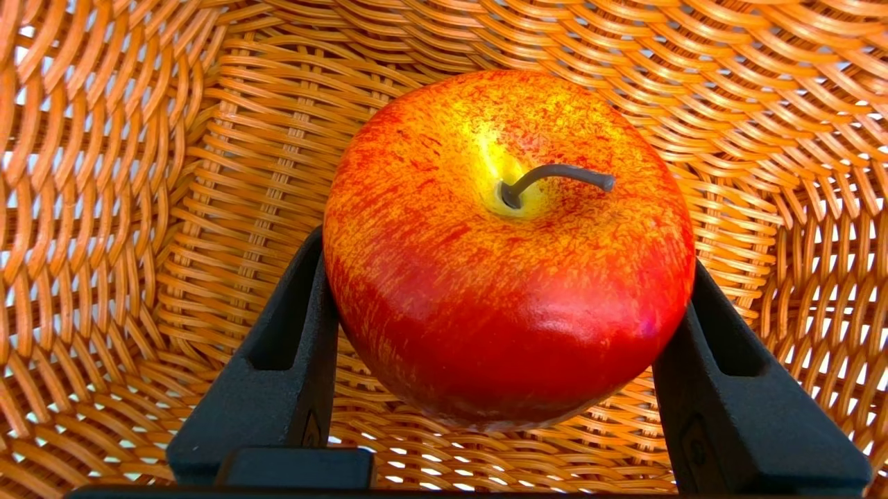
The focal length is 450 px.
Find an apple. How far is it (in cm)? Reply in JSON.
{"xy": [513, 279], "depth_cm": 7.2}
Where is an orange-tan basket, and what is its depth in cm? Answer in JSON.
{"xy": [186, 106], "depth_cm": 15.4}
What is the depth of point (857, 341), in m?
0.148
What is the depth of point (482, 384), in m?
0.073
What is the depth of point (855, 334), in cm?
14.9
